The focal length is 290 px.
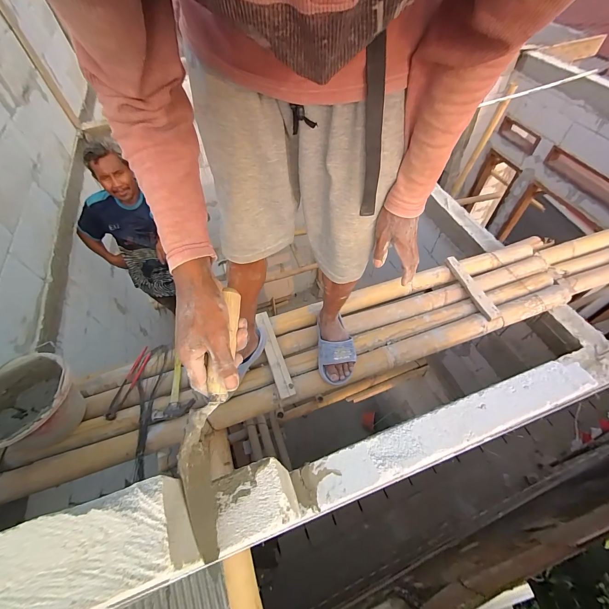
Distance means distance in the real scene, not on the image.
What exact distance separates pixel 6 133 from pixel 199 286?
1782mm

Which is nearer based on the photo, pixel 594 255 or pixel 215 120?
pixel 215 120

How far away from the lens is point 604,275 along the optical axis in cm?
121.2

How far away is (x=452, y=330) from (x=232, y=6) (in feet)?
3.23

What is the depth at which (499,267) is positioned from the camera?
110.6 cm

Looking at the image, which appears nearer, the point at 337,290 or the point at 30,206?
the point at 337,290

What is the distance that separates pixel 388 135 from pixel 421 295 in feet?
2.42

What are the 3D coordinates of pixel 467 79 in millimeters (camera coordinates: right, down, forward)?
(183, -253, 330)

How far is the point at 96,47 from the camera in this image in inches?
9.29

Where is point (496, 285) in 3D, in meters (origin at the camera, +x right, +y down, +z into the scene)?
(0.697, -0.069, 1.063)

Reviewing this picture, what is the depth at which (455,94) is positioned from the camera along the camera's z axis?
0.34 meters

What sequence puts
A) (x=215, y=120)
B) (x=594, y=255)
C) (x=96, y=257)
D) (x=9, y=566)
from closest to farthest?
1. (x=9, y=566)
2. (x=215, y=120)
3. (x=594, y=255)
4. (x=96, y=257)

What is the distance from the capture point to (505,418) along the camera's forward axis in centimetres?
57.4

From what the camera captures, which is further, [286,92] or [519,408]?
[519,408]

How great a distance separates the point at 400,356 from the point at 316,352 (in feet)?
0.88

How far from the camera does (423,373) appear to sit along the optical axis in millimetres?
2213

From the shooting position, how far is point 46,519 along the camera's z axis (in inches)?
9.53

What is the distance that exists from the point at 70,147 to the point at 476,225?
242.9cm

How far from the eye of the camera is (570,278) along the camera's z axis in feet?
3.65

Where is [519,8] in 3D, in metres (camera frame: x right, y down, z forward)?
(0.178, -0.246, 0.244)

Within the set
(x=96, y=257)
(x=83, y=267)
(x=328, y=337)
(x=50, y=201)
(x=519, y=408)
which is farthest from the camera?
(x=96, y=257)

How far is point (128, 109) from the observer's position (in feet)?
0.96

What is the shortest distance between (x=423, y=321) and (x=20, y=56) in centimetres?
248.3
